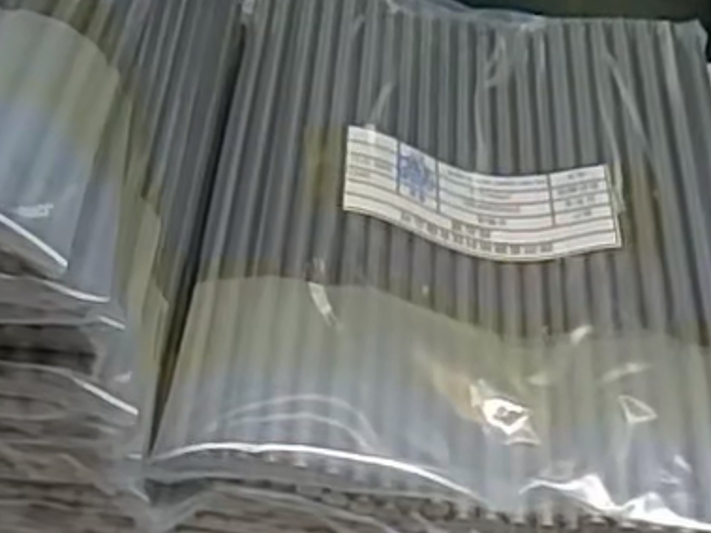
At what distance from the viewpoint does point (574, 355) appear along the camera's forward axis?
35.9 cm

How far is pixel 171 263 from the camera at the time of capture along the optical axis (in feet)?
1.18

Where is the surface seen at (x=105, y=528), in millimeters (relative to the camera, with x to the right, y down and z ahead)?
(-71, 74, 319)

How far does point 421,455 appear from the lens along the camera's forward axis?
0.33 meters

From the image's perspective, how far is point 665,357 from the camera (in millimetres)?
357

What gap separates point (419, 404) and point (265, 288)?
0.06 m

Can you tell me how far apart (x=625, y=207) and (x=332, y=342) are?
0.405 feet

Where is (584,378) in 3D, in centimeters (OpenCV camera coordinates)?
(6.9, 3.4, 35.4)

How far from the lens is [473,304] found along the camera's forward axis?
37.6 centimetres

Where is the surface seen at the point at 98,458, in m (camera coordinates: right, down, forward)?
(-0.066, 0.049, 0.285)

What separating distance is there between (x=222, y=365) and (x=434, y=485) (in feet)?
0.23

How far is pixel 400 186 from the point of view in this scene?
388mm

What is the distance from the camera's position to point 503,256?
0.39 m

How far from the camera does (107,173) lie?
0.26m

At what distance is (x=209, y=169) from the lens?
38.9 centimetres

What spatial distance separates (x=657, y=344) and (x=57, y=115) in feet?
0.67
